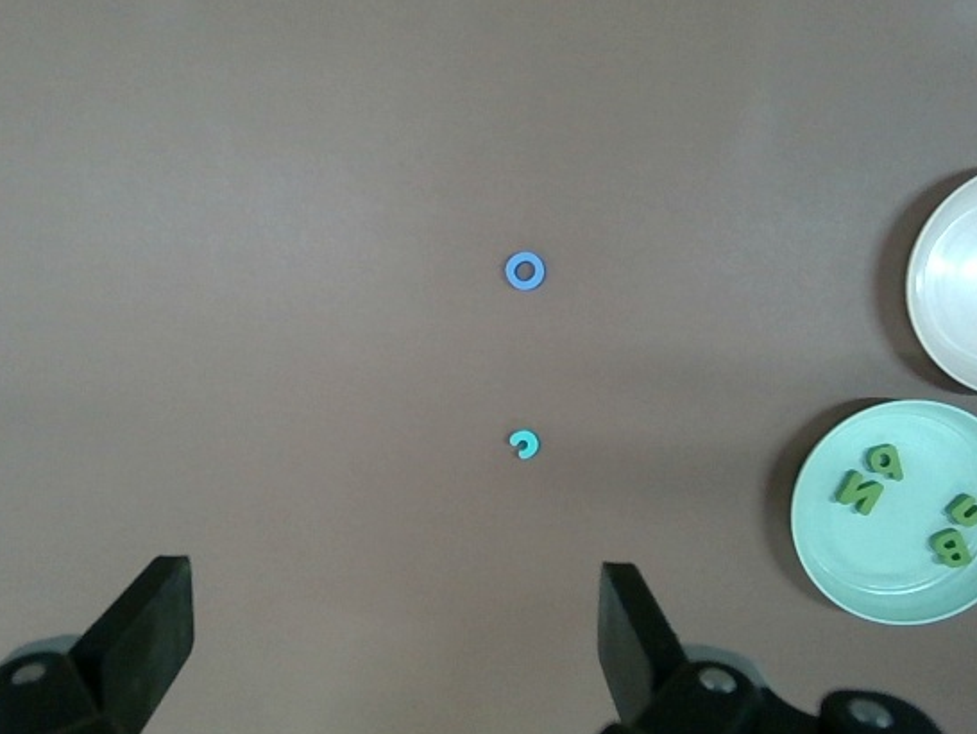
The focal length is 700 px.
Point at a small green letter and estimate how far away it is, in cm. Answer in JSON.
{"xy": [858, 495], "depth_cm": 60.6}
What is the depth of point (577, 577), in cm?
63.4
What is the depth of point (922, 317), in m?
0.589
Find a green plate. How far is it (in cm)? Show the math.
Pixel: (893, 566)
Edges: (899, 401), (899, 623)
Apparent size = 623 - 401 = 222 px
Real size ~ 19.8 cm
Depth = focal length * real size / apparent size = 700 * 19.8 / 222 = 62.4 cm
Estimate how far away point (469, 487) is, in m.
0.631
